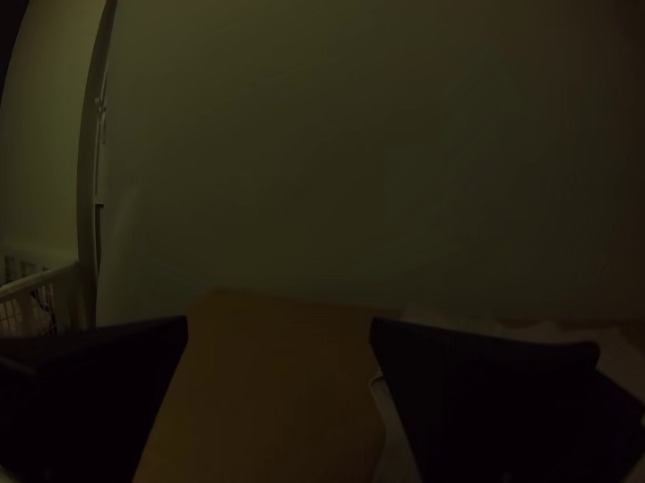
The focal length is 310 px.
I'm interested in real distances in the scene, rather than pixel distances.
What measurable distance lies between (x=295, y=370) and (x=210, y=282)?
0.34m

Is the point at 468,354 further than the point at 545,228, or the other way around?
the point at 545,228

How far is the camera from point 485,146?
549mm

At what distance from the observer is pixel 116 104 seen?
1.799 feet

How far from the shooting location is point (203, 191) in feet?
1.90

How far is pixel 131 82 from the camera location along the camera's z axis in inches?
21.18

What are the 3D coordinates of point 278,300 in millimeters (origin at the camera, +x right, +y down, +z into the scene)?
(-80, 108, 560)

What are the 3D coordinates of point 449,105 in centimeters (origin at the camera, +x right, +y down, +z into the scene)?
(26.0, -26.7, 53.9)

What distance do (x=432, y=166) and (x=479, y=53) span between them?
0.29 metres

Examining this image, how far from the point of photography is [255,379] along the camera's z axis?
31.0 cm

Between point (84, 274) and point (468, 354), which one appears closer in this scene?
point (468, 354)

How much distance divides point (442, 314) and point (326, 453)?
46.3 centimetres

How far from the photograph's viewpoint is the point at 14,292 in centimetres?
39.4

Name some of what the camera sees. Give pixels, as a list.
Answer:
- shirt (398, 430)

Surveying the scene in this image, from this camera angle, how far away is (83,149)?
1.883 ft

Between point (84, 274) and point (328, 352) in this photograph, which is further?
point (84, 274)

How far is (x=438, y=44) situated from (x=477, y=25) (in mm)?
131

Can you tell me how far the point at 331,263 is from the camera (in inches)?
23.54
